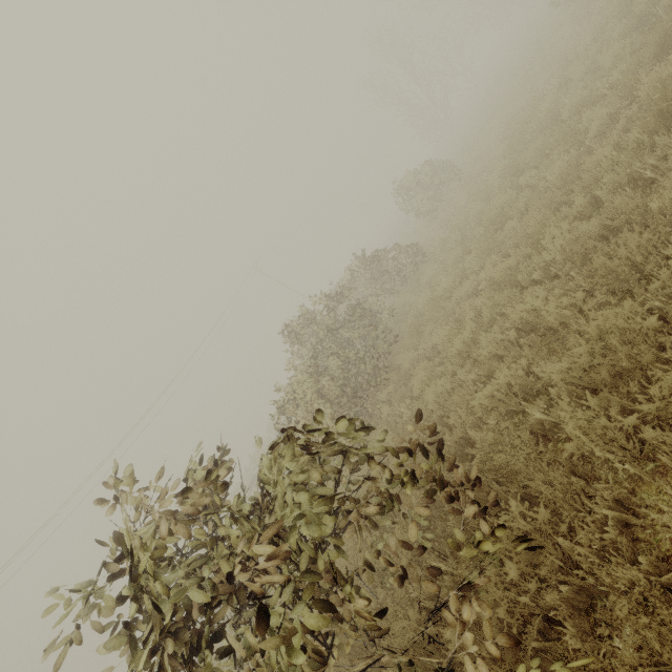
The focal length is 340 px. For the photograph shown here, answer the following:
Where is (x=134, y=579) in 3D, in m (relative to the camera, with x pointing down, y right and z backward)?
(1.53, -1.27, -2.12)

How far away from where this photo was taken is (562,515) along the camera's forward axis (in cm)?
300

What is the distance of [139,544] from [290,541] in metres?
1.04

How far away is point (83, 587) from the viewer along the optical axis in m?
3.01

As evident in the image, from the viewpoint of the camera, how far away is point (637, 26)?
22.9 ft

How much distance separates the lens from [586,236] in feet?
15.1

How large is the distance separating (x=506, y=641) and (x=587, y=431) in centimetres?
177

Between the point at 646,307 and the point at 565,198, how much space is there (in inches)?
146

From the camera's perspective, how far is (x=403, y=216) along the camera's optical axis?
34031 mm

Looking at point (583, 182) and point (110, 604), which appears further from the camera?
point (583, 182)

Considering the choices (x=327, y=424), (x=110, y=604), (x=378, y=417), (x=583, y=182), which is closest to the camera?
(x=110, y=604)

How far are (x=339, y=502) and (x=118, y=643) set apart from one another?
6.39 ft

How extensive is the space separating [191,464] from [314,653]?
241cm

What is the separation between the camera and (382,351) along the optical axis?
404 inches

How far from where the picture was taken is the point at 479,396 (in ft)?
14.7

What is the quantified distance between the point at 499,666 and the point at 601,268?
4.05m

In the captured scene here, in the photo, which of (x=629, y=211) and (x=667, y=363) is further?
(x=629, y=211)

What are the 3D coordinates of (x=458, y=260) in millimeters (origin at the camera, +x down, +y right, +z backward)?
(-2110, 3439, -9445)

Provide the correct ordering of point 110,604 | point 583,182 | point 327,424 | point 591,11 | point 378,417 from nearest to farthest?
point 110,604, point 583,182, point 327,424, point 378,417, point 591,11

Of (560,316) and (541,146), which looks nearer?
(560,316)

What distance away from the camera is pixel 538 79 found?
11.4 metres

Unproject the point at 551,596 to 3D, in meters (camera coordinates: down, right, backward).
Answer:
(2.05, 1.69, -2.63)
